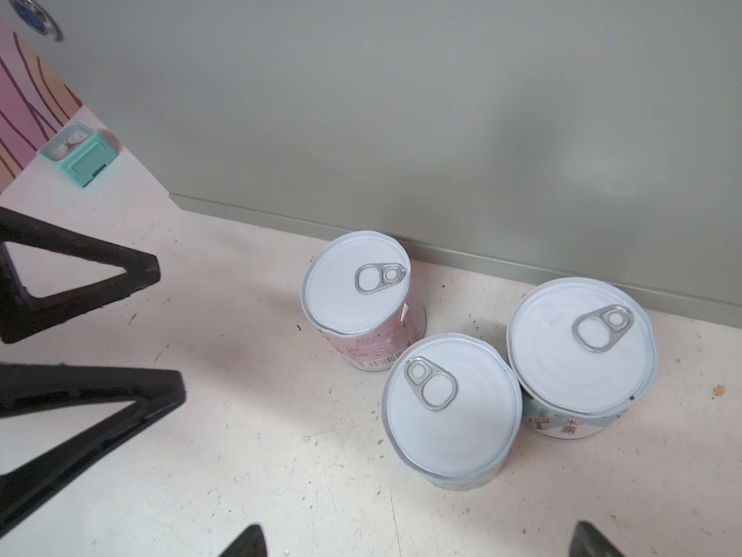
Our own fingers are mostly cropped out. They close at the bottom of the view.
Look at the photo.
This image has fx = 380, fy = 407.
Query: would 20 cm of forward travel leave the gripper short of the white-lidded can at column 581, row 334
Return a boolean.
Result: False
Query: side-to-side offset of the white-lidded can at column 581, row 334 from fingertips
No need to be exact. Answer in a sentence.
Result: I need to move sideways to line up with the white-lidded can at column 581, row 334, and the move is 0.09 m to the right.
